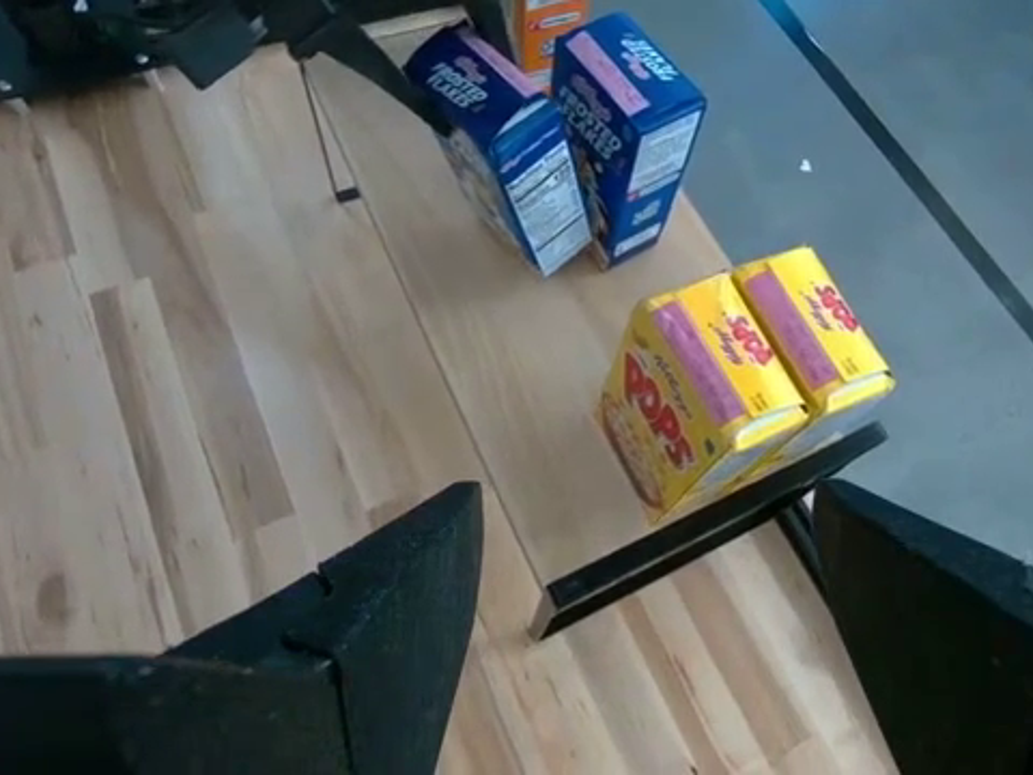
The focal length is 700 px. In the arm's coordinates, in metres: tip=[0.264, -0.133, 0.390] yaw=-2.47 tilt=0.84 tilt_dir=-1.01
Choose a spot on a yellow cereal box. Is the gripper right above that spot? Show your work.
Yellow cereal box: at (698, 410)
Where the gripper would land: (530, 688)
Gap right in the image ≈ 0.051 m
Gap up in the image ≈ 0.086 m
Image right, in the arm's axes = (cos(yaw), sin(yaw)) = (cos(-2.47), sin(-2.47)) = (-0.783, -0.622)
Image up, in the arm's axes = (-sin(yaw), cos(yaw)) = (0.622, -0.783)
Move = gap right × image right + gap up × image up = 0.051 × (-0.783, -0.622) + 0.086 × (0.622, -0.783) = (0.014, -0.099) m
Target = tip + move = (0.264, -0.133) + (0.014, -0.099) = (0.278, -0.232) m
Length of the move = √(0.014² + (-0.099)²) = 0.100 m
Lined up (within 0.02 m)? 0.100 ≥ 0.02, so no
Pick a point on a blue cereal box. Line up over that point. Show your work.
Blue cereal box: at (506, 151)
Where the gripper would land: (530, 688)
Gap right in the image ≈ -0.032 m
Gap up in the image ≈ 0.197 m
Image right, in the arm's axes = (cos(yaw), sin(yaw)) = (cos(-2.47), sin(-2.47)) = (-0.783, -0.622)
Image up, in the arm's axes = (-sin(yaw), cos(yaw)) = (0.622, -0.783)
Move = gap right × image right + gap up × image up = -0.032 × (-0.783, -0.622) + 0.197 × (0.622, -0.783) = (0.148, -0.134) m
Target = tip + move = (0.264, -0.133) + (0.148, -0.134) = (0.412, -0.267) m
Length of the move = √(0.148² + (-0.134)²) = 0.200 m
Lined up to begin with (within 0.02 m)? 0.200 ≥ 0.02, so no
